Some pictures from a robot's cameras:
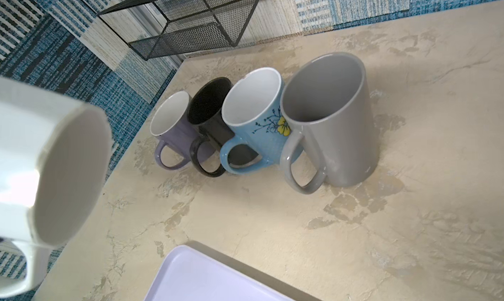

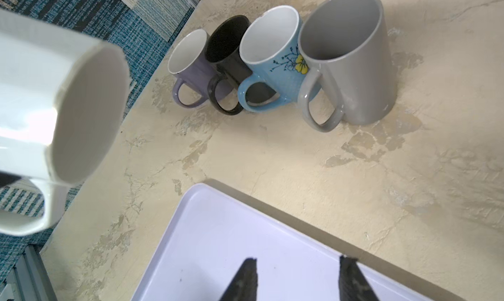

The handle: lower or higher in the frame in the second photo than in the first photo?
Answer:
higher
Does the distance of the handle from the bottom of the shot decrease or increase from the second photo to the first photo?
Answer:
decrease
